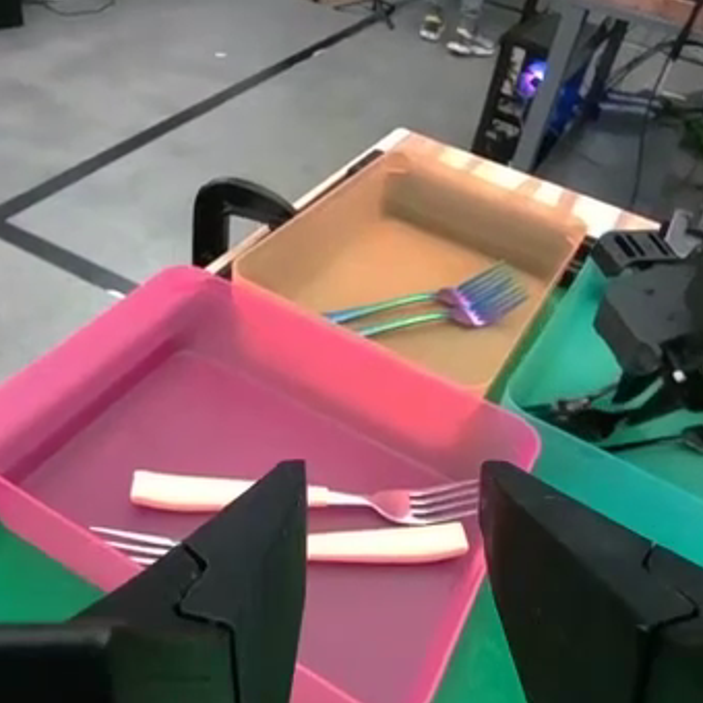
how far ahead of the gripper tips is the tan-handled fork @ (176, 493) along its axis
229 mm

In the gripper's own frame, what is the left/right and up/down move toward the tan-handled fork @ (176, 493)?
98 mm to the left, 133 mm down

